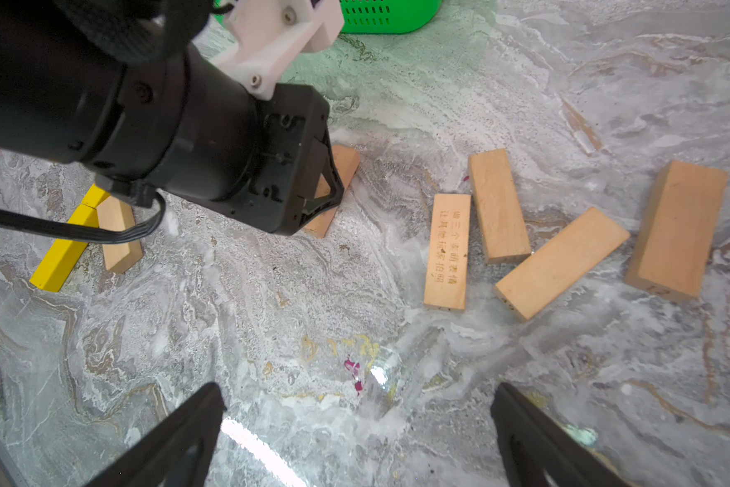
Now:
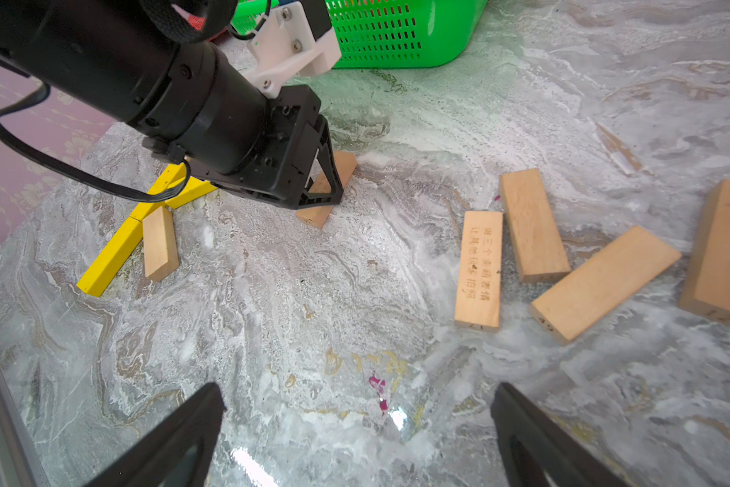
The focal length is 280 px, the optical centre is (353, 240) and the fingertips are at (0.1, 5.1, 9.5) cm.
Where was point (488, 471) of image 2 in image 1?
[453, 439]
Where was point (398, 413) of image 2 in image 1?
[372, 393]
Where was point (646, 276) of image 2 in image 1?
[599, 256]
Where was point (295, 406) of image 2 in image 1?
[273, 392]
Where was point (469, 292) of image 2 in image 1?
[437, 276]
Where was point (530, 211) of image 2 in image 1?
[496, 194]
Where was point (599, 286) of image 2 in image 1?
[557, 267]
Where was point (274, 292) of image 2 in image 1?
[246, 280]
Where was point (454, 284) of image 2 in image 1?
[424, 267]
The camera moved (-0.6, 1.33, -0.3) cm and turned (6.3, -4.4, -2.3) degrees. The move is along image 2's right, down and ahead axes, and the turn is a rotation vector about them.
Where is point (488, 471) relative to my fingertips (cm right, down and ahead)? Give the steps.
In image 1: (453, 439)
Lens distortion: small
Corrected for the turn = (453, 439) rotated by (-6.3, 4.4, 2.3) degrees = (479, 502)
Disparity in y = 502 - 471 = 31 px
Pixels from centre = 502 - 240 = 262 px
Depth = (focal length × move down - pixels from centre × move ahead) / disparity = (280 × 1.33 - 262 × (-0.3)) / 31 = (372.4 - (-78.6)) / 31 = 451 / 31 = 14.5 cm
Right of the camera ≈ 7.0 cm
Down from the camera ≈ 11.2 cm
From the fingertips = (right, down, depth) - fingertips = (7.0, 11.2, 14.5) - (0.1, 5.1, 9.5) = (6.9, 6.1, 5.0) cm
Would closing now pinch that exact spot? no
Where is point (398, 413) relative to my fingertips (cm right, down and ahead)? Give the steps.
In image 1: (372, 393)
Lens distortion: small
Corrected for the turn = (372, 393) rotated by (-6.3, 4.4, 2.3) degrees = (389, 438)
Disparity in y = 438 - 413 = 25 px
Pixels from centre = 438 - 240 = 198 px
Depth = (focal length × move down - pixels from centre × move ahead) / disparity = (280 × 1.33 - 198 × (-0.3)) / 25 = (372.4 - (-59.4)) / 25 = 431.8 / 25 = 17.3 cm
Right of the camera ≈ 2.7 cm
Down from the camera ≈ 10.0 cm
From the fingertips = (right, down, depth) - fingertips = (2.7, 10.0, 17.3) - (0.1, 5.1, 9.5) = (2.6, 4.9, 7.8) cm
Would closing now pinch that exact spot? no
